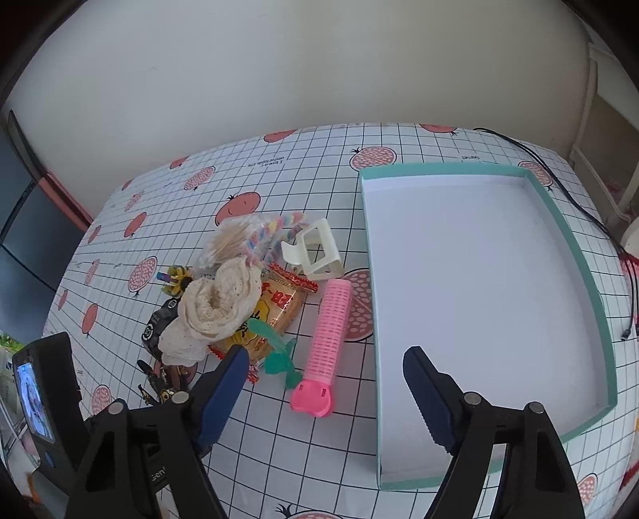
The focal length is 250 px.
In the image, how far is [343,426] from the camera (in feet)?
0.534

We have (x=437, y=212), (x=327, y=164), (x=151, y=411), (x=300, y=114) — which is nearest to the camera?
(x=151, y=411)

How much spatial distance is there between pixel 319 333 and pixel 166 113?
2.324 feet

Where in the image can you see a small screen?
(34, 395)

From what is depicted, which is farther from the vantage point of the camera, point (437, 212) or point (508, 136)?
point (508, 136)

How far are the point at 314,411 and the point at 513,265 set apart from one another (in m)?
0.220

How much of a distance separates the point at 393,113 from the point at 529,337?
460mm

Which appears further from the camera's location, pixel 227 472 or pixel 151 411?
pixel 227 472

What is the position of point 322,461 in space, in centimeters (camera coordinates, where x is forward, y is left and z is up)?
(15.1, 0.1, -13.7)

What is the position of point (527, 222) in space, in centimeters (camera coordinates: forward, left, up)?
(20.4, -23.3, 6.7)

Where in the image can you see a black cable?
(579, 208)

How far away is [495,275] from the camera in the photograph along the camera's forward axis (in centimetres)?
18.8

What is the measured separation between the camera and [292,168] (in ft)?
1.108

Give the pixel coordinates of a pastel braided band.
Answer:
(276, 228)

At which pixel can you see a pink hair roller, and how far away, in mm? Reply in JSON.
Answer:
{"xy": [330, 339], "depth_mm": 174}

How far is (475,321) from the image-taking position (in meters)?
0.175

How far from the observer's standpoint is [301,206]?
0.288 meters

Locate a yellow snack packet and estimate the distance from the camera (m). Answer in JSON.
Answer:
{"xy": [276, 315], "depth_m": 0.195}

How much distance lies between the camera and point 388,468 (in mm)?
137

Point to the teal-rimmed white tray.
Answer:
(370,280)

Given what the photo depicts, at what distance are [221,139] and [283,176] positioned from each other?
1.152ft

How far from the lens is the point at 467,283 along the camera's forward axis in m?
0.192

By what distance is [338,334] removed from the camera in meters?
0.176
